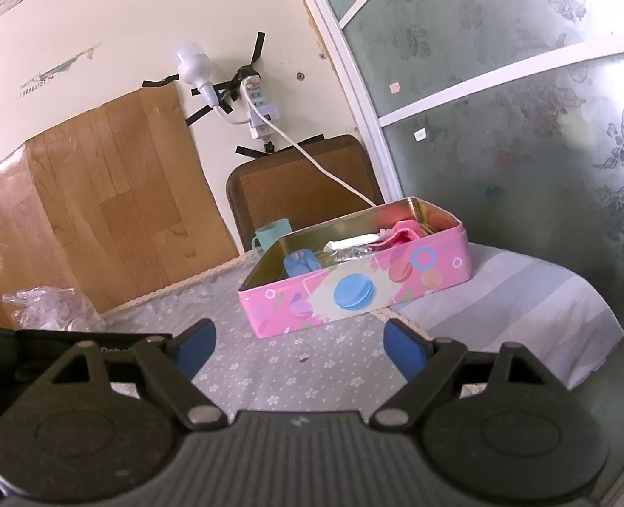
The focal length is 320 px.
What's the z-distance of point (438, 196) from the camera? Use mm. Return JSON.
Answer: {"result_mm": 582}
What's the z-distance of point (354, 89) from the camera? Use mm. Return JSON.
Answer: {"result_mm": 640}
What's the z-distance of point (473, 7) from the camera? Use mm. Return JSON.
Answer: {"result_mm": 290}
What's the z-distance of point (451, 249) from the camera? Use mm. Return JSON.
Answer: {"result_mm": 275}
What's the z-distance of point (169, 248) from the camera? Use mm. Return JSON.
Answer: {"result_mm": 631}
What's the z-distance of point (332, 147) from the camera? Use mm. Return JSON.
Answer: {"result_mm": 667}
